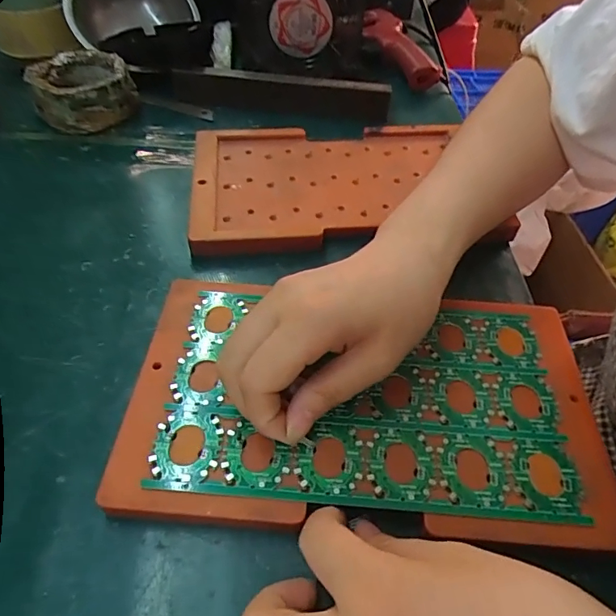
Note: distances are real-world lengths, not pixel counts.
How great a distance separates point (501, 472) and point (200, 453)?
0.470 ft

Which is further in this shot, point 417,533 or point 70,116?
point 70,116

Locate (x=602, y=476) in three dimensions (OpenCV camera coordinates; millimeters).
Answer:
(140, 80, 226)

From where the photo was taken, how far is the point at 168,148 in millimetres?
420

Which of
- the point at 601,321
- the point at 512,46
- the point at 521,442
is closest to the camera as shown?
the point at 521,442

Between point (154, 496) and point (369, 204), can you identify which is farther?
point (369, 204)

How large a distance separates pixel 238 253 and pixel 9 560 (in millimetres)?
211

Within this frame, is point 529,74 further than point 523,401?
Yes

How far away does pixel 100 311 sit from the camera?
299 millimetres

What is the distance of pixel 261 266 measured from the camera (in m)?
0.337

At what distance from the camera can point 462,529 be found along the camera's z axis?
0.209 m

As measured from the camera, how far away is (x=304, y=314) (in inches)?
7.99

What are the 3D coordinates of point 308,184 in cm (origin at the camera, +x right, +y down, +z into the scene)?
(0.0, -9.7, 37.5)

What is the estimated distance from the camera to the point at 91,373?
0.881 ft

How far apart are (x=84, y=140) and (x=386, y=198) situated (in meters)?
0.266

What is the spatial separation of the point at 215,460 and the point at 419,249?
14.4 centimetres

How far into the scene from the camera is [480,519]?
0.212 m

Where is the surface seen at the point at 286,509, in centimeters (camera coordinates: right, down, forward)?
(-1.0, 9.0, 21.2)

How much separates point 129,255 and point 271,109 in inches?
8.52

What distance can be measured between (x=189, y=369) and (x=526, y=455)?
0.578 feet

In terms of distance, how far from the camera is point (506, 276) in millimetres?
335

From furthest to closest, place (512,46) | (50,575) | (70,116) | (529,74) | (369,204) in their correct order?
1. (512,46)
2. (70,116)
3. (369,204)
4. (529,74)
5. (50,575)

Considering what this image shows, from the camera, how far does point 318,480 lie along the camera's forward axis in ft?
0.722
